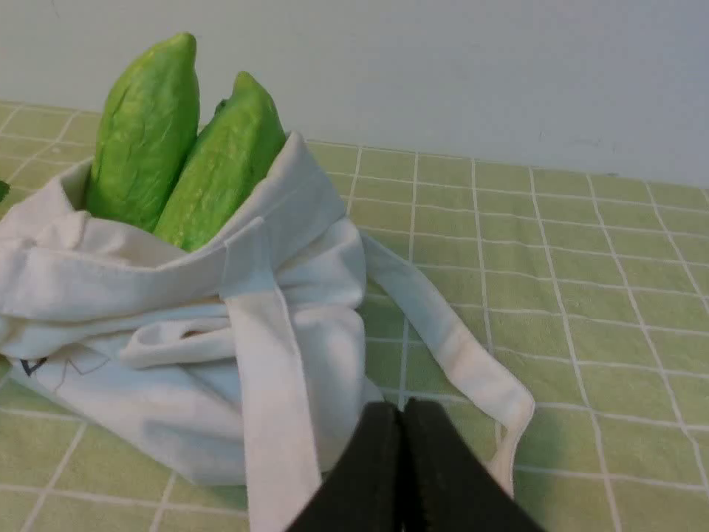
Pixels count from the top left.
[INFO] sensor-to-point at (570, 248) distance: 47.9 cm
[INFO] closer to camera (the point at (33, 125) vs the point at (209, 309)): the point at (209, 309)
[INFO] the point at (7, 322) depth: 26.7 cm
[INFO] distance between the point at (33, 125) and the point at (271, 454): 46.3 cm
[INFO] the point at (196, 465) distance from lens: 26.5 cm
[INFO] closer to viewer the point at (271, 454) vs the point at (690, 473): the point at (271, 454)
